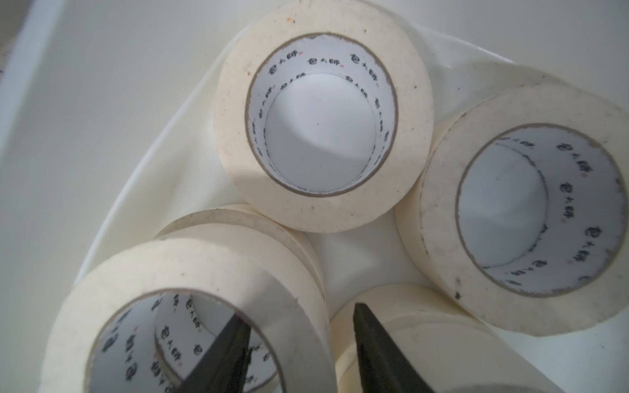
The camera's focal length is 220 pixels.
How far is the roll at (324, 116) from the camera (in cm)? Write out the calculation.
Physical span ≈ 11.8 cm
Edge pixels: (214, 116), (432, 116)
Span in pixels = 432 - 214 = 218 px
Depth = focal length * physical span / span in pixels = 220 * 11.8 / 218 = 11.9 cm
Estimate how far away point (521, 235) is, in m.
0.148
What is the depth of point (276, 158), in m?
0.155
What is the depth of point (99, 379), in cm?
9.1
